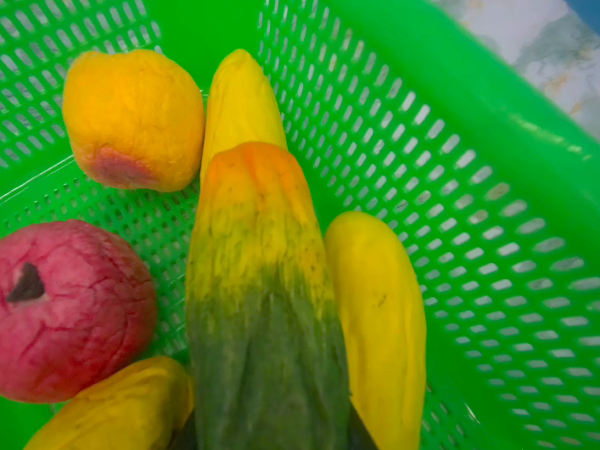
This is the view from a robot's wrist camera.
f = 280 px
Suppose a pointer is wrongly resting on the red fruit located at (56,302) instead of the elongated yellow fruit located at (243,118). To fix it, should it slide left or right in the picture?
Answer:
Right.
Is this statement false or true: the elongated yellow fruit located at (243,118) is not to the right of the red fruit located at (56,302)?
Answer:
False.
